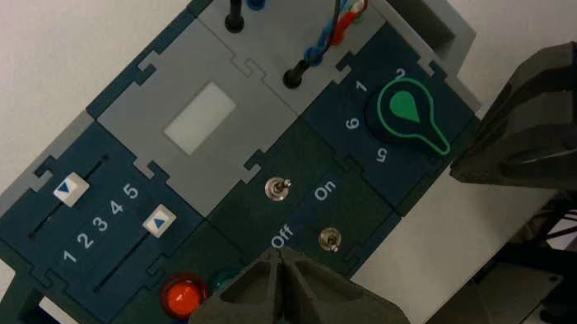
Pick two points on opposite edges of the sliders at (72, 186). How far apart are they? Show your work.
Physical size: about 1.9 cm
Edges: (61, 201), (81, 177)
Apparent size = sqrt((81 - 61)^2 + (201 - 177)^2) = 31 px
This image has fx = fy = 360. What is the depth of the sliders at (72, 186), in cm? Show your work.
Depth = focal length * physical size / apparent size = 360 * 1.9 / 31 = 22.1 cm
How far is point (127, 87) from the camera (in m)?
0.241
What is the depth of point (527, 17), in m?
0.370
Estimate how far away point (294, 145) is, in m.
0.255
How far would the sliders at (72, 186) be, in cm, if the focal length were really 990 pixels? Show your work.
Depth = focal length * physical size / apparent size = 990 * 1.9 / 31 = 60.7 cm
